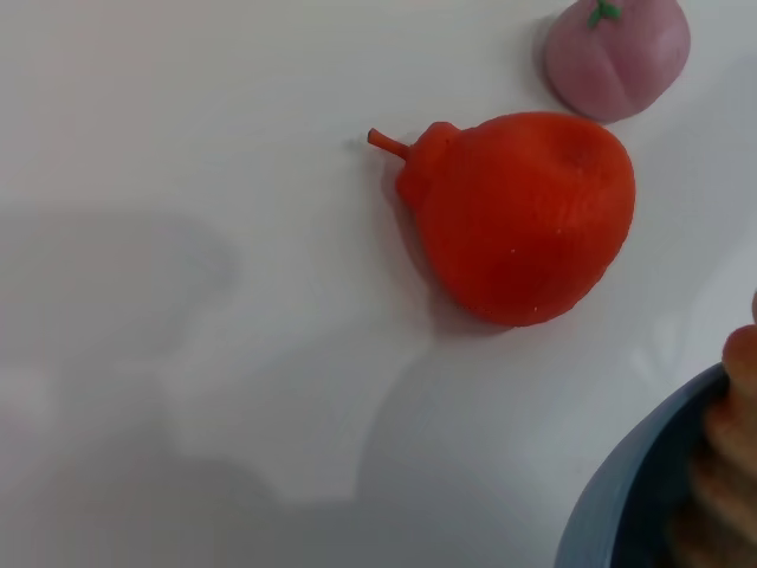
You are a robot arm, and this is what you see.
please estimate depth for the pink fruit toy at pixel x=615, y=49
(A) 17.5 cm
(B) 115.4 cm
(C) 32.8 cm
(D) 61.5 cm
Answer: C
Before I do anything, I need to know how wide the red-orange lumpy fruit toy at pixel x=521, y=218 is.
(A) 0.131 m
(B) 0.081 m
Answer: B
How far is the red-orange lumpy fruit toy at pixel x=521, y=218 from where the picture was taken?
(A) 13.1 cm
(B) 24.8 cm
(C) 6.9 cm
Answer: B
